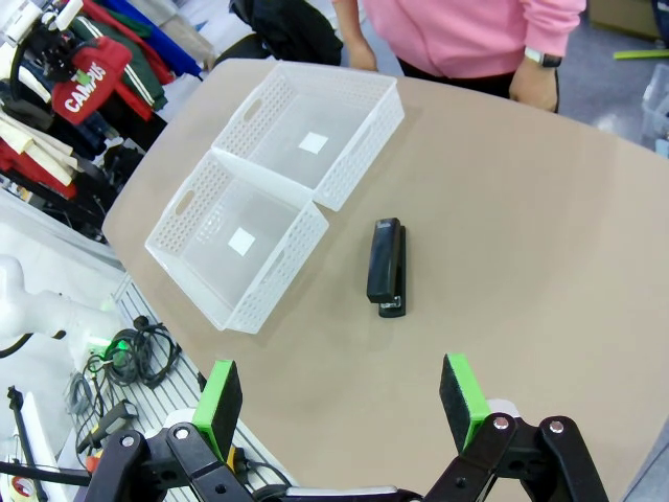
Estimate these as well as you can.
What's the span of the black stapler @ <387, 279> along its longest direction, in mm? Answer: about 119 millimeters
